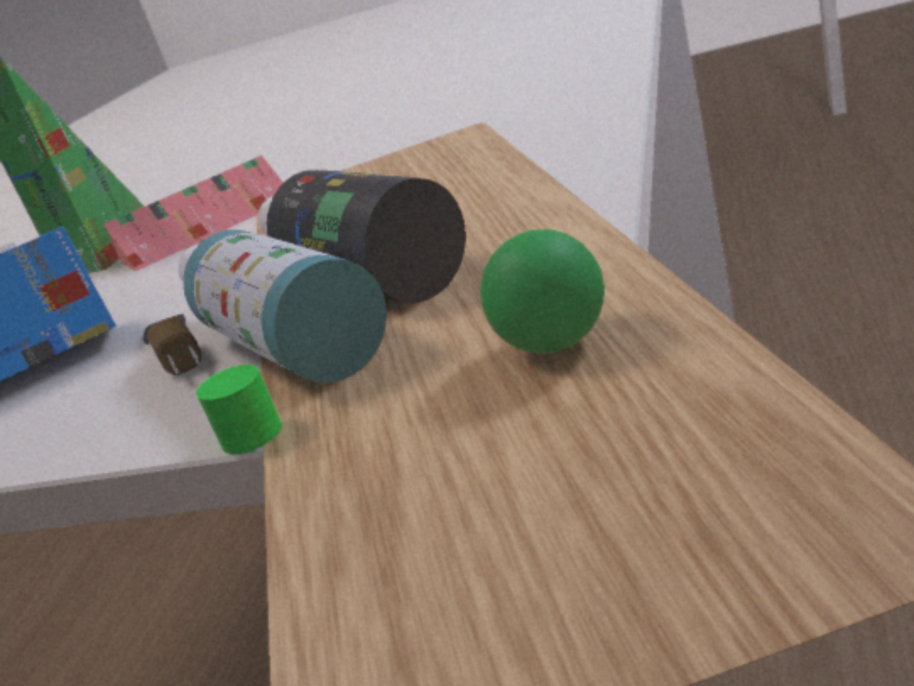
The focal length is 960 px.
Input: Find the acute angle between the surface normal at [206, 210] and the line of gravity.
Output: approx. 41°
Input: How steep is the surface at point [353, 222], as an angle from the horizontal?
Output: approx. 50°
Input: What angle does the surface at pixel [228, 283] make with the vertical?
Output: approx. 44°
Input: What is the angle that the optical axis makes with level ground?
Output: approx. 25°
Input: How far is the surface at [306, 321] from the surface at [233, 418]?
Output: approx. 2.4 inches
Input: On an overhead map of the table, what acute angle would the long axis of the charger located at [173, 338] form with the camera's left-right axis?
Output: approx. 63°
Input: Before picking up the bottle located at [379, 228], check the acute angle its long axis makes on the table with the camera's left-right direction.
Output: approx. 50°
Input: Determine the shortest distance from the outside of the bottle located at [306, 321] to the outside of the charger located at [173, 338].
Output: approx. 0.3 inches
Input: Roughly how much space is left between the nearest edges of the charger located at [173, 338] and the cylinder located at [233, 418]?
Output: approx. 3.1 inches
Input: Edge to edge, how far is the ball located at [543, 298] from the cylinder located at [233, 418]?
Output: approx. 4.3 inches
